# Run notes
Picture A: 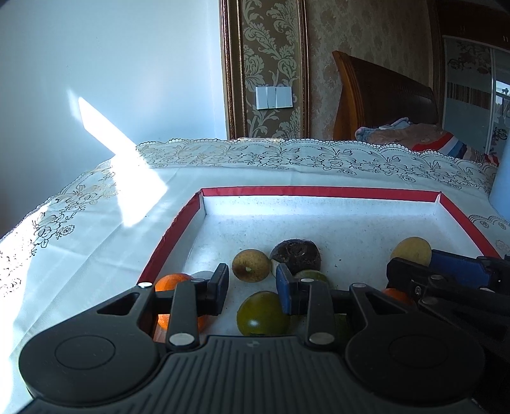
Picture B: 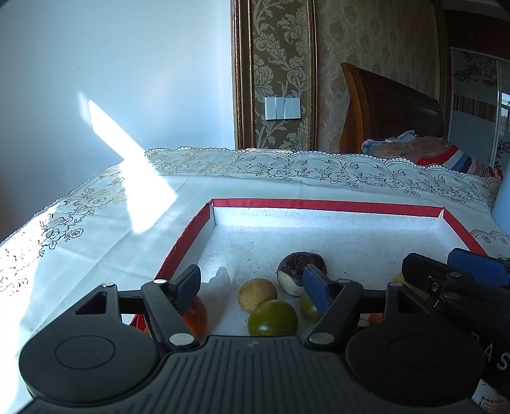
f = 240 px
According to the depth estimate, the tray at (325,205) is 11 inches from the camera.
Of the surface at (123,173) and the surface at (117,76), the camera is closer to the surface at (123,173).
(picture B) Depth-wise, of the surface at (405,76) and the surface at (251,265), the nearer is the surface at (251,265).
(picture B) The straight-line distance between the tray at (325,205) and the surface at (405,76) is 73 inches.
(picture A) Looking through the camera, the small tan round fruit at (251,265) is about 7 inches away.
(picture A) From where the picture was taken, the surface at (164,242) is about 8 inches away.
